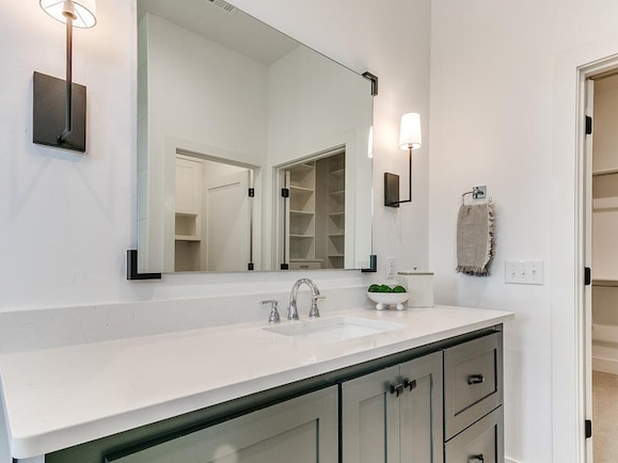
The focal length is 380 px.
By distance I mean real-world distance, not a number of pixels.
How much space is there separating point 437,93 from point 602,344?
308 centimetres

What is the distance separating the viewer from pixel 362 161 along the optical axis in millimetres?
1907

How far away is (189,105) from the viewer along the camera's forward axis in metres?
1.32

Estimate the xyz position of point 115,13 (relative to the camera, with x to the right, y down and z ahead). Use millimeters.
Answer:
(-576, -650, 1136)

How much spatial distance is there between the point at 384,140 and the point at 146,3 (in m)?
1.26

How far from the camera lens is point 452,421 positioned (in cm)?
134

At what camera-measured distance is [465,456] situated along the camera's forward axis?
1.42 m

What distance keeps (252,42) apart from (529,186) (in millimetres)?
1456

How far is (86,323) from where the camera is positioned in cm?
104

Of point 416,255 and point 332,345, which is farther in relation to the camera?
point 416,255

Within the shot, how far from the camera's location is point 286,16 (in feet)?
5.28

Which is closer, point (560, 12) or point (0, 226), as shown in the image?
point (0, 226)

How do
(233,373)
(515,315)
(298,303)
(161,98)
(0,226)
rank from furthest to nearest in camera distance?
(515,315), (298,303), (161,98), (0,226), (233,373)

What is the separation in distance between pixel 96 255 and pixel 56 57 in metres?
0.55

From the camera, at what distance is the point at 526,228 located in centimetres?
189

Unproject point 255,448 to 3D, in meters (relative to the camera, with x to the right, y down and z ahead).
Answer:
(-0.11, 0.45, 0.79)

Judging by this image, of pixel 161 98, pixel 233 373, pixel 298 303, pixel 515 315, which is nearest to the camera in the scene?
pixel 233 373

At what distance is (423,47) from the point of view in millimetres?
2301

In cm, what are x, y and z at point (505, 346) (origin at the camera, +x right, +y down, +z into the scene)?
(100, 59, 196)

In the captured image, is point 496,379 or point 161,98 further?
point 496,379

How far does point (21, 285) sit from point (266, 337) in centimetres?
66

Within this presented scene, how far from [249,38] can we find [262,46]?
0.06m

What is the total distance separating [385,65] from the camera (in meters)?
2.06
